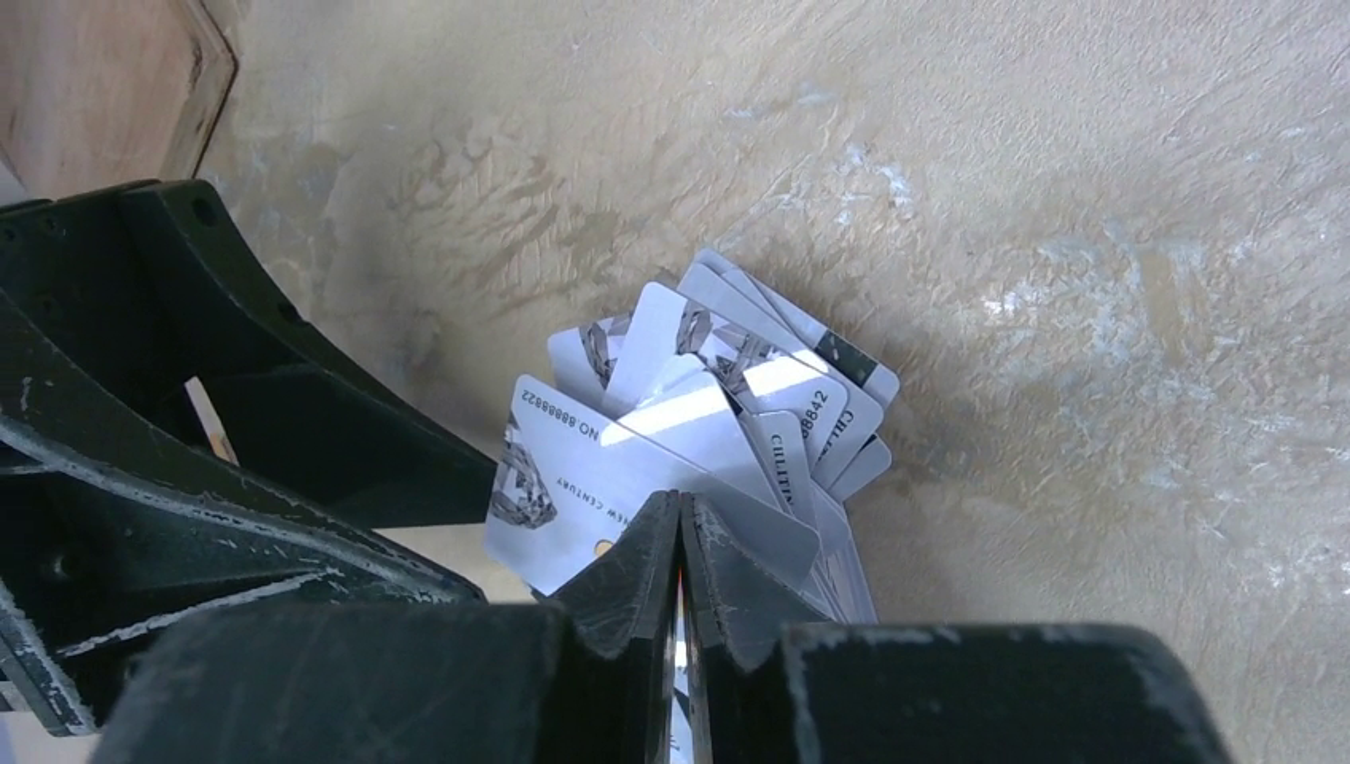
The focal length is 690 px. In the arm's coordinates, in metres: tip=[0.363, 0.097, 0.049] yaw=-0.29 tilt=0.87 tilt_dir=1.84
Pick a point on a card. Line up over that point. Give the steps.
Card: pixel (583, 470)
Spot straight below the gripper: (758, 478)
Offset right in the picture ≈ -0.030 m
Offset up in the picture ≈ 0.006 m
Picture right, in the arm's axes = (cos(yaw), sin(yaw)) = (cos(-0.29), sin(-0.29)) = (0.958, -0.286)
Picture up, in the arm's axes = (-sin(yaw), cos(yaw)) = (0.286, 0.958)
Move = offset right × picture right + offset up × picture up = -0.030 × (0.958, -0.286) + 0.006 × (0.286, 0.958) = (-0.027, 0.014) m
New position = tip + move = (0.363, 0.097) + (-0.027, 0.014) = (0.336, 0.111) m
Length of the move = √((-0.027)² + 0.014²) = 0.030 m
Already lined up (within 0.02 m)? 0.030 ≥ 0.02, so no
